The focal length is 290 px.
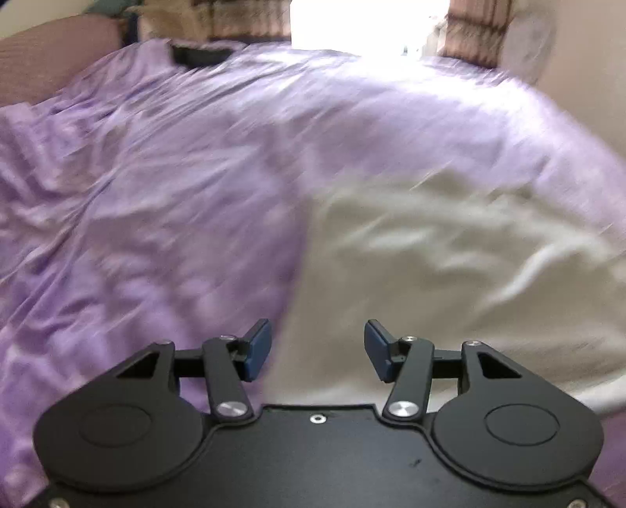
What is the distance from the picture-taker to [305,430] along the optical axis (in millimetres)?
53

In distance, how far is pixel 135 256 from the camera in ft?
0.87

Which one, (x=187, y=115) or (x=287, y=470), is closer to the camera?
(x=287, y=470)

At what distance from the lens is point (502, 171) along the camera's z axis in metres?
0.38

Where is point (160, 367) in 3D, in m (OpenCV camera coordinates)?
(-0.047, 0.035, 0.072)

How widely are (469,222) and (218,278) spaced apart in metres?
0.26

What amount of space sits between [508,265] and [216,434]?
27.7 centimetres

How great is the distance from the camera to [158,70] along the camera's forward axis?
685mm

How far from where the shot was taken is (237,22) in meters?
1.25

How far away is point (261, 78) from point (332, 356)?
74.0 cm

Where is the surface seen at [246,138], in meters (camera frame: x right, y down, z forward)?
(-0.115, -0.182, 0.436)

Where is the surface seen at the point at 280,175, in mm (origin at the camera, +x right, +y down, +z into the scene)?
(-47, -96, 361)

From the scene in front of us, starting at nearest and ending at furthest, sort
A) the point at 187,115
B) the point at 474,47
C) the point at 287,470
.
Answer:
the point at 287,470, the point at 187,115, the point at 474,47

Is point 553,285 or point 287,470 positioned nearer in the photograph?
point 287,470

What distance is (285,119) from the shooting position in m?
0.48

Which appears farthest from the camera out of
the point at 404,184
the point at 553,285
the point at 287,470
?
the point at 404,184

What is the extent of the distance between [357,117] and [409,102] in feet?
0.58

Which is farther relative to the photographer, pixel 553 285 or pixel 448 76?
pixel 448 76

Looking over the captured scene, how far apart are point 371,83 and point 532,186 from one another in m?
0.50

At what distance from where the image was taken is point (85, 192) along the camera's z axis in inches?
13.58

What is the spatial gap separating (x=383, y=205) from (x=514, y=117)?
2.077ft

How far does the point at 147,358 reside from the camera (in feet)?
0.26

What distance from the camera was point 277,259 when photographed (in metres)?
0.27
